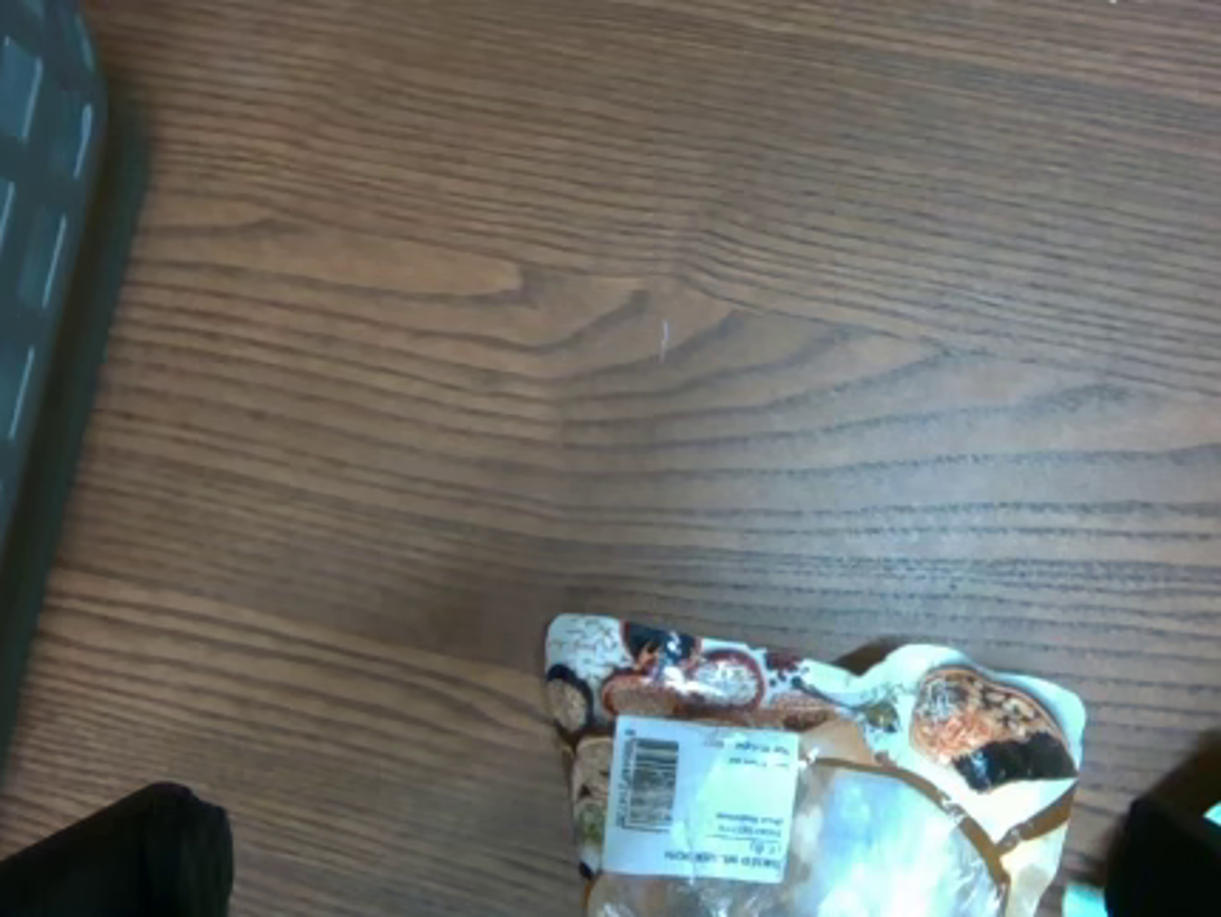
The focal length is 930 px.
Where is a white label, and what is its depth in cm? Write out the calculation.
Position in the image: (699, 779)
Edge pixels: (609, 793), (789, 811)
Span in the image = √((789 − 609)² + (811 − 793)²) = 181 px
True span ≈ 4.7 cm
Depth = focal length × true span / span in the image = 930 × 4.7 / 181 = 24.1 cm
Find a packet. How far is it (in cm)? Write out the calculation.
Position in the image: (819, 807)
Edge pixels: (575, 819), (1066, 819)
Span in the image = 1066 − 575 = 491 px
True span ≈ 13.6 cm
Depth = focal length × true span / span in the image = 930 × 13.6 / 491 = 25.8 cm
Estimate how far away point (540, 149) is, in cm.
28.6
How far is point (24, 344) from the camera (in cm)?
23.3
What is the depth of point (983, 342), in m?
0.276
